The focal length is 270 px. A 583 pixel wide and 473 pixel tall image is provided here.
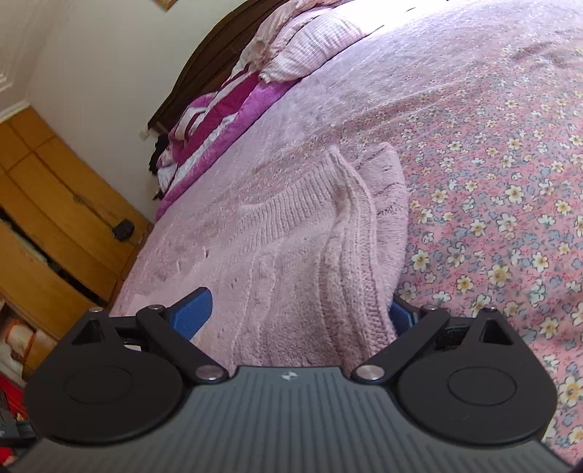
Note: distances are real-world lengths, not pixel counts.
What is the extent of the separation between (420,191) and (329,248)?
7.7 centimetres

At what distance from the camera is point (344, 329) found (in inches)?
4.50

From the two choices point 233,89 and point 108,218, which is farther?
point 108,218

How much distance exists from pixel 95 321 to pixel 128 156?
106.05 inches

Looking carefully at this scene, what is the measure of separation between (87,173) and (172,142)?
1.247m

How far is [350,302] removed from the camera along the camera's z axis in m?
0.118

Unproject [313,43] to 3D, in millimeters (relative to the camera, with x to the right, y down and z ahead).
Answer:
(88, -737, 898)

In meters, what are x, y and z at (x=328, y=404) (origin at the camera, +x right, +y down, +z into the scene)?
(0.008, 0.036, 0.048)

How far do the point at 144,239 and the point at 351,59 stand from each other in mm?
2509

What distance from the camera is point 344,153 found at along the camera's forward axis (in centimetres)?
28.0

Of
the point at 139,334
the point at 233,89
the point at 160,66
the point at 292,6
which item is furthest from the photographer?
the point at 160,66

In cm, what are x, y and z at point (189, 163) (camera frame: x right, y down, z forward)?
(-63.6, -41.0, 158.3)

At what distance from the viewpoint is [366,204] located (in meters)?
0.165

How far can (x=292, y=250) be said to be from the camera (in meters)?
0.201

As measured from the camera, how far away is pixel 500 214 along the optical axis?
4.45 inches

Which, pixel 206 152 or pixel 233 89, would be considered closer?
pixel 206 152

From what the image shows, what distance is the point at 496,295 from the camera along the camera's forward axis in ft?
0.304

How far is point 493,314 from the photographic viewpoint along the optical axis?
71 mm

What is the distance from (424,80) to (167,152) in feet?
6.683

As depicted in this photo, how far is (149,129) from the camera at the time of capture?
6.704 feet

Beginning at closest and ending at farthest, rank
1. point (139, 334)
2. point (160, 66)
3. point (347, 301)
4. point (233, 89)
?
point (139, 334) < point (347, 301) < point (233, 89) < point (160, 66)

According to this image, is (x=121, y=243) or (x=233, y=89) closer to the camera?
(x=233, y=89)

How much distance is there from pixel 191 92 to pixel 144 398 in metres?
2.206
